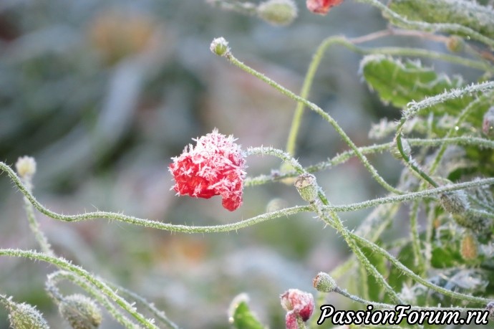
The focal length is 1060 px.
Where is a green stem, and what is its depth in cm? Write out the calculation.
Pixel: (320, 113)
Edge pixels: (228, 50), (400, 192)
Apparent span = sqrt((400 - 228)^2 + (192 - 50)^2) = 223 px
True span: about 9.7 cm
Depth = focal length * true span / apparent span = 1060 * 9.7 / 223 = 46.1 cm
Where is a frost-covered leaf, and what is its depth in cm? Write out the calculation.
Pixel: (409, 82)
Edge pixels: (360, 68), (470, 101)
Apparent span = sqrt((470 - 360)^2 + (101 - 68)^2) = 115 px
True span: about 6.3 cm
Depth = focal length * true span / apparent span = 1060 * 6.3 / 115 = 58.1 cm
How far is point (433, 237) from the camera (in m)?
0.53
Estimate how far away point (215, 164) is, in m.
0.44
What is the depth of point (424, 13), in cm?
51.4
